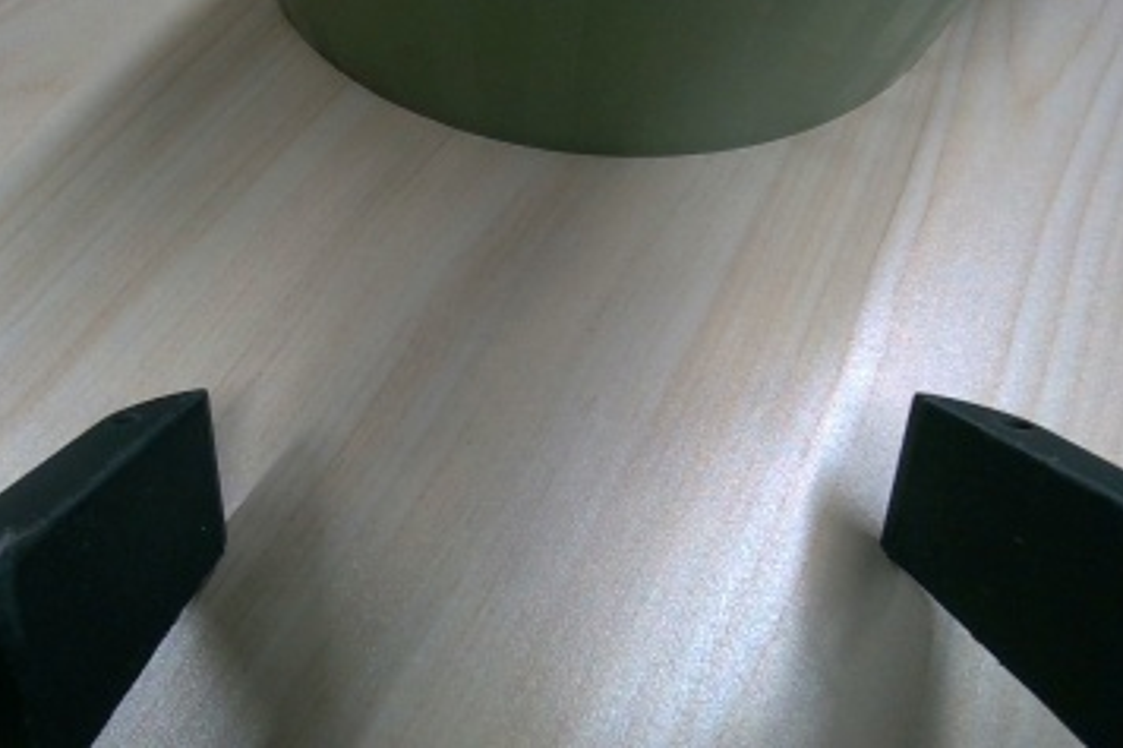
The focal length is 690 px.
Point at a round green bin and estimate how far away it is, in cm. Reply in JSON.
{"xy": [638, 74], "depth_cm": 10.9}
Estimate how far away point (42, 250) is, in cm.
11.9
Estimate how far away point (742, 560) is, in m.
0.10
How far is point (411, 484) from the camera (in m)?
0.10
